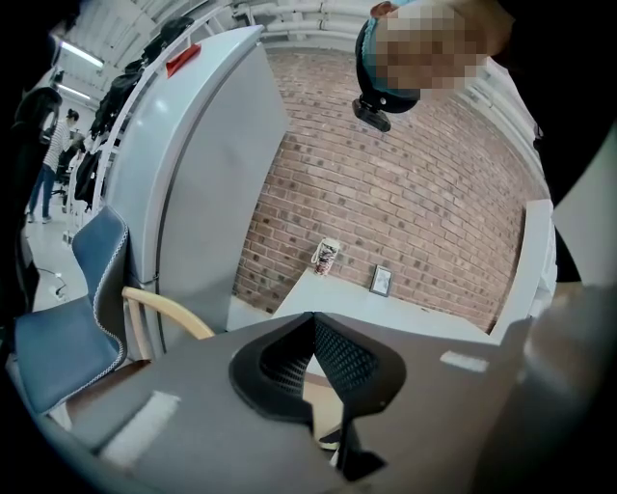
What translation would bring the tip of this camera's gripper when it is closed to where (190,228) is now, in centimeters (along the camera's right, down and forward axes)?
(-37.9, -10.0, 26.8)

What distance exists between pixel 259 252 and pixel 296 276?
0.254 metres

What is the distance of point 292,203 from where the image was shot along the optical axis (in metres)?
0.778

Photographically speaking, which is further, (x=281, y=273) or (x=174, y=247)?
(x=281, y=273)

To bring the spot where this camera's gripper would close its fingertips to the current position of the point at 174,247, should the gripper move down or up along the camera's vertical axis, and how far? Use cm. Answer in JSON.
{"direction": "up", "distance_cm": 4.1}

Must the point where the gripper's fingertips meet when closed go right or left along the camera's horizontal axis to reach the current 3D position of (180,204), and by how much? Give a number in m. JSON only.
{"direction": "left", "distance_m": 0.361}

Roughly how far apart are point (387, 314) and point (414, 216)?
546 millimetres

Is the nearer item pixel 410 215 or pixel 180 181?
pixel 180 181

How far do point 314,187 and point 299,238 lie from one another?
0.951 ft

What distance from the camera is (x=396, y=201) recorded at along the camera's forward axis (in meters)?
0.711

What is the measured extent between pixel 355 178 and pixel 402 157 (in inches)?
12.65

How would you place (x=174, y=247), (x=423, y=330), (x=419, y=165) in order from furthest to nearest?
(x=419, y=165), (x=423, y=330), (x=174, y=247)

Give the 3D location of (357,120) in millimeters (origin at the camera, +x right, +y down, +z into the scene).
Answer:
(280, -732, 693)

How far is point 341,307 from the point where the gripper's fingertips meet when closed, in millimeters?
395

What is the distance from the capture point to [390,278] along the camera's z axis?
28.38 inches

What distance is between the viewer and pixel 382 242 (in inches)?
29.05

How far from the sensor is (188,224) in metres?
0.365

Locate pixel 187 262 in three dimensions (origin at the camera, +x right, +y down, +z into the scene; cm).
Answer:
(-40.9, 6.6, 40.2)

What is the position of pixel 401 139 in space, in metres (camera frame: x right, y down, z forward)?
(0.542, -0.615, 0.672)

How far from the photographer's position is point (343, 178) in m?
0.736

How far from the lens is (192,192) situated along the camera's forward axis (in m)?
0.339

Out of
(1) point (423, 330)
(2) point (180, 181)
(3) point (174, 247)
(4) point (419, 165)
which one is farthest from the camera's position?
(4) point (419, 165)

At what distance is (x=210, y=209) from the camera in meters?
0.438

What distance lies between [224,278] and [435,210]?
1.212 metres

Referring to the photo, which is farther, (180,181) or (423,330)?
(423,330)

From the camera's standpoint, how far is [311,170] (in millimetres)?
752

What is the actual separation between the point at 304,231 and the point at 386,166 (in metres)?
0.584
